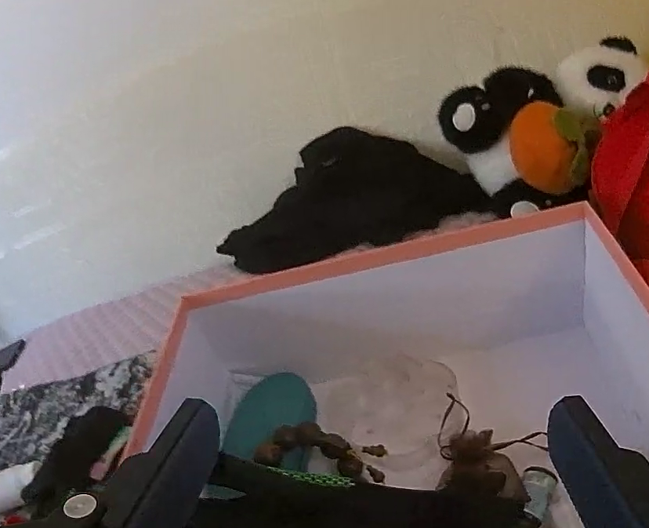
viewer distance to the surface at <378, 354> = 0.390 metres
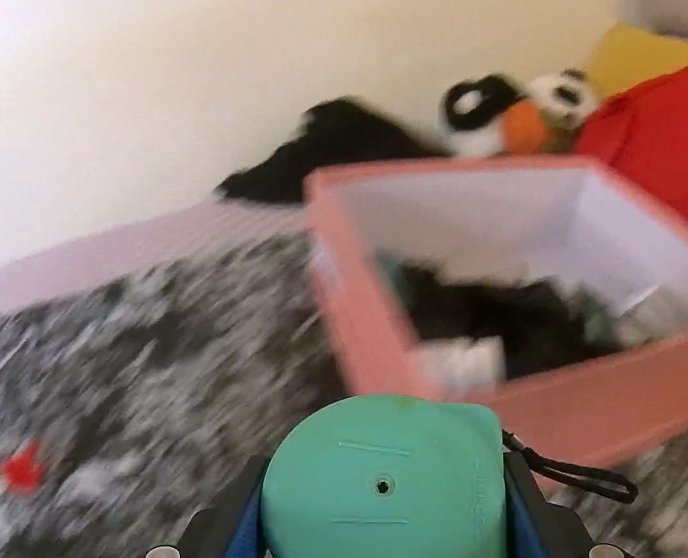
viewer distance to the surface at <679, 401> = 0.250 metres
